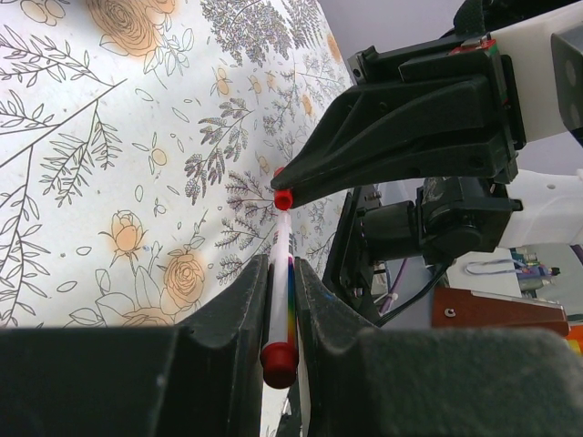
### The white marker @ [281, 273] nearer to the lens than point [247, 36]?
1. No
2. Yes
2

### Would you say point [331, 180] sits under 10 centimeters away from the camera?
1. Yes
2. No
2

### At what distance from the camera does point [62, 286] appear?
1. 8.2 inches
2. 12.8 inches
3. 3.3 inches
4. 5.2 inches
4

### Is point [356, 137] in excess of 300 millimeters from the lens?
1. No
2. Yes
1

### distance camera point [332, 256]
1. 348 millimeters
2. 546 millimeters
1

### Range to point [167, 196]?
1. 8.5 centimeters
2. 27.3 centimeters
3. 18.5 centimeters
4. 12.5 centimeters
3

